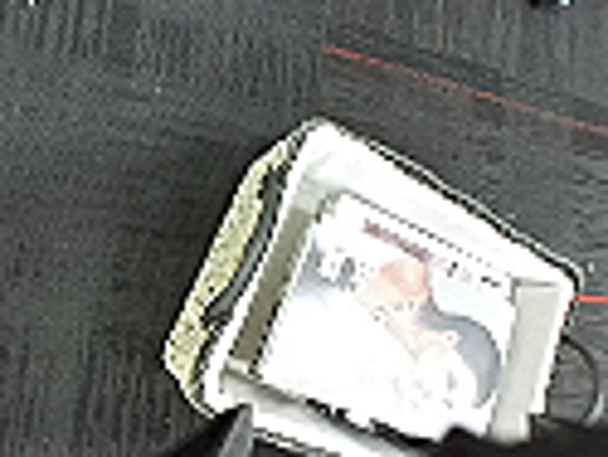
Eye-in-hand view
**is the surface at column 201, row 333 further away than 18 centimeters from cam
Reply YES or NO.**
YES

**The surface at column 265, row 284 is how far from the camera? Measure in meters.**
approx. 0.539 meters

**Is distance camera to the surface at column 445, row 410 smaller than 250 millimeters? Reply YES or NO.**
NO

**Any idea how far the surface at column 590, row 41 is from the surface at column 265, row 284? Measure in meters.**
approx. 0.827 meters

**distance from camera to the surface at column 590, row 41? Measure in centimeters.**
approx. 86.8 centimeters

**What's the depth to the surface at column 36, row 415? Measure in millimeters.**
approx. 447 millimeters

